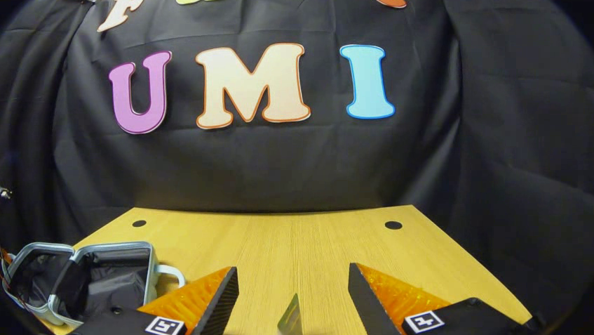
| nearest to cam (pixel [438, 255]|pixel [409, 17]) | Pixel [438, 255]. |
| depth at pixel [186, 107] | 27.1 in. |
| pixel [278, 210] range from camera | 29.9 in. |
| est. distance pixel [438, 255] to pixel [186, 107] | 35.9 in. |
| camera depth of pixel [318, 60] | 27.1 in. |
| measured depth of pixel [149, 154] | 27.7 in. |
